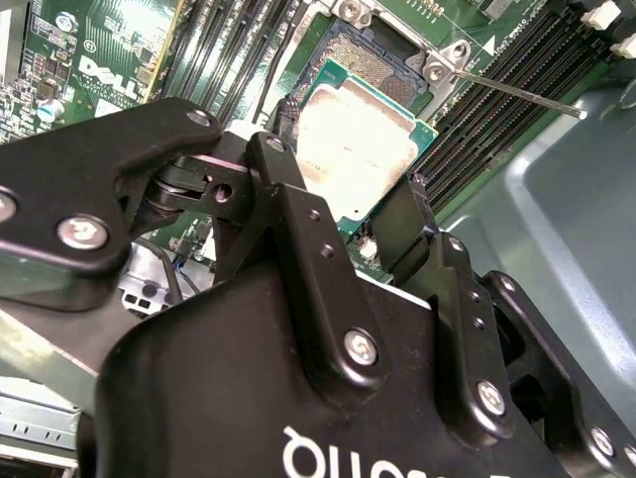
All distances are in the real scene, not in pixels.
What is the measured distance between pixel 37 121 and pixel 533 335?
23.5 centimetres

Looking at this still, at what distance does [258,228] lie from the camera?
0.319ft

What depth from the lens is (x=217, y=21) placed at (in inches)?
6.49

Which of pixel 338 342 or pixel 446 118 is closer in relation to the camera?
pixel 338 342

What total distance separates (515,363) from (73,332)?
10.6cm

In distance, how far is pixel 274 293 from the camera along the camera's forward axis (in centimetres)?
7.7

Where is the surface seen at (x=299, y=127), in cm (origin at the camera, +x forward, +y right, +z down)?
(14.0, -0.7, -3.9)

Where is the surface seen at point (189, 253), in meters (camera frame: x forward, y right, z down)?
(0.256, -0.082, 0.009)

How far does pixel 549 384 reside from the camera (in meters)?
0.100

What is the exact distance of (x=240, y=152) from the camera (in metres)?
0.117

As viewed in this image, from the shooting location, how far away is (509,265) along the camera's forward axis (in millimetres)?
185

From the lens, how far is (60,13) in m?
0.166

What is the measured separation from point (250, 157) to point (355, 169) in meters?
0.049

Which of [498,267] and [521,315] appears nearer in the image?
[521,315]

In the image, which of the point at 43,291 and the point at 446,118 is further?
the point at 446,118

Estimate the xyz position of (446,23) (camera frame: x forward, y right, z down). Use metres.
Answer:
(0.167, 0.054, -0.091)

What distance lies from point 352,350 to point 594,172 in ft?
0.539

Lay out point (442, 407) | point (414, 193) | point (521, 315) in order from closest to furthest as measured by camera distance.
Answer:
point (442, 407) → point (521, 315) → point (414, 193)

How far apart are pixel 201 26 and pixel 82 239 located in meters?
0.138

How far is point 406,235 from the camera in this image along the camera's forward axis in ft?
0.460

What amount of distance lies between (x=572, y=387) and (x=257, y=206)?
89mm

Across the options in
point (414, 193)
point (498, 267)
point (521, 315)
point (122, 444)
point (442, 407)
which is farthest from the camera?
point (498, 267)

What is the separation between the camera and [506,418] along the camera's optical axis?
72 millimetres
